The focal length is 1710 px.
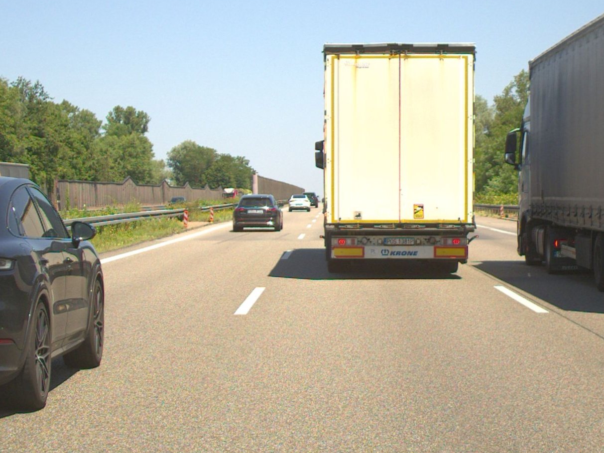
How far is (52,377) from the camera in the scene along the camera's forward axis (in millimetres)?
12507

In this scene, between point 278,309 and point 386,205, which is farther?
point 386,205

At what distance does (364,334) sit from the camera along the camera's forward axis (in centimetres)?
1802

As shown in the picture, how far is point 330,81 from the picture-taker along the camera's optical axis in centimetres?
2792

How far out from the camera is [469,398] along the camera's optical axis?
12.6m

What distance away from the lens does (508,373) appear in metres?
14.3

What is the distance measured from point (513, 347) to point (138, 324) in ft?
16.4

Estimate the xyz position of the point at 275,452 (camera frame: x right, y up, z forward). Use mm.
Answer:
(-154, -1313, 9986)

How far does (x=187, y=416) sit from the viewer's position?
1160 centimetres

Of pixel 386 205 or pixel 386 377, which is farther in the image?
pixel 386 205

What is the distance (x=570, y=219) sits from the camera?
2978cm

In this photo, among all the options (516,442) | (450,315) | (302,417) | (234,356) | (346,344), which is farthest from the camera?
(450,315)

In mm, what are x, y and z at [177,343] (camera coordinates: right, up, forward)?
(-1248, -1166, 17139)

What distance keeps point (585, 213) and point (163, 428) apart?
1786 cm

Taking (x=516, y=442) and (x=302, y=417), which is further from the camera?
(x=302, y=417)

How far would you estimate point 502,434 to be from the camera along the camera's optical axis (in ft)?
35.1

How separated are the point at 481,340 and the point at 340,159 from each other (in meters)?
10.7

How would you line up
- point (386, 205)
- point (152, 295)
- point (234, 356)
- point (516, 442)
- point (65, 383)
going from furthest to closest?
point (386, 205), point (152, 295), point (234, 356), point (65, 383), point (516, 442)

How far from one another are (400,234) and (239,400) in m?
17.4

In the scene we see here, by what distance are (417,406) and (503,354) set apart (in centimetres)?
401

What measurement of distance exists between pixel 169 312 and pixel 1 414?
37.0 feet

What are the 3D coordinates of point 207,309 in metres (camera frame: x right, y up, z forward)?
(-1.20, -1.05, 21.65)

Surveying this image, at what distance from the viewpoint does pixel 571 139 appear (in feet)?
96.5
